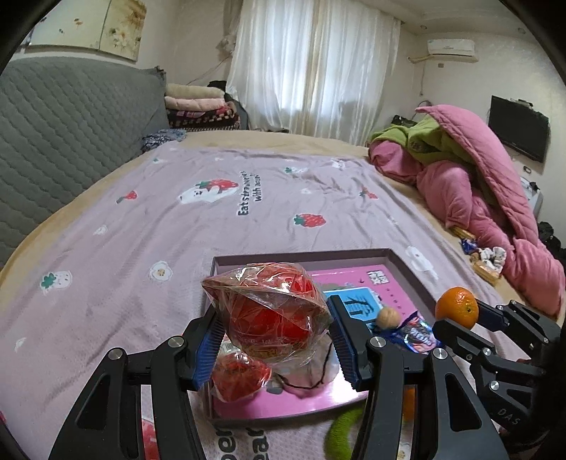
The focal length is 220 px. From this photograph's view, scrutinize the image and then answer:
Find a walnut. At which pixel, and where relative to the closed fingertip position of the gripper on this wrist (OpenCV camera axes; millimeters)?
(388,315), offset (134, 55, 104)

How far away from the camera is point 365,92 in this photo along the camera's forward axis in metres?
2.250

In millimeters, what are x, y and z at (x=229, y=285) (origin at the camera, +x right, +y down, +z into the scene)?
(-21, 18, 90)

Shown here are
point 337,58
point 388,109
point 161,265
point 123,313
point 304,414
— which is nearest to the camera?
point 304,414

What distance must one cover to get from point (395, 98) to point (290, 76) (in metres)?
1.558

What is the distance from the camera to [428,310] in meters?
0.256

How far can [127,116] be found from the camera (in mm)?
785

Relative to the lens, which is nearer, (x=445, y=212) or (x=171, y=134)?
(x=445, y=212)

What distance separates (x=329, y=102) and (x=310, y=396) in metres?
2.932

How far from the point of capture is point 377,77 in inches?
83.13

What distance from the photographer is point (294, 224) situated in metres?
0.452

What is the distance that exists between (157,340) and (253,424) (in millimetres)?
144

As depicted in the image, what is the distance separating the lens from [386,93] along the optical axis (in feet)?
7.413

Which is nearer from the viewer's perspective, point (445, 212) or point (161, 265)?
point (161, 265)

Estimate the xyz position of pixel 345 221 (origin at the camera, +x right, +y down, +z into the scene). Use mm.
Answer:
(154, -49, 490)

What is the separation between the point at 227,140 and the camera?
113.4 cm

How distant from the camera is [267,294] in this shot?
8.6cm

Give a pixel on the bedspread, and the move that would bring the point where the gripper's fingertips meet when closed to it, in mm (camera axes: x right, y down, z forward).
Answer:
(141,219), offset (-287, -82, 257)

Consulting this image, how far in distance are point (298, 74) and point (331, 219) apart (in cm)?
250.2
